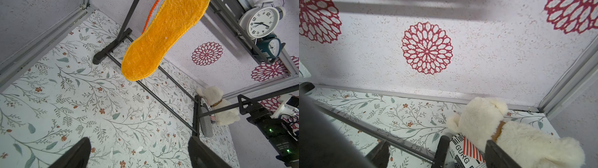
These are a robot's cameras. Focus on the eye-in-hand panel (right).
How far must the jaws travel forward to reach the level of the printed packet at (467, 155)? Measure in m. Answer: 0.108 m
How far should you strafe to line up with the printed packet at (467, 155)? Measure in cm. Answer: 7.1 cm to the right
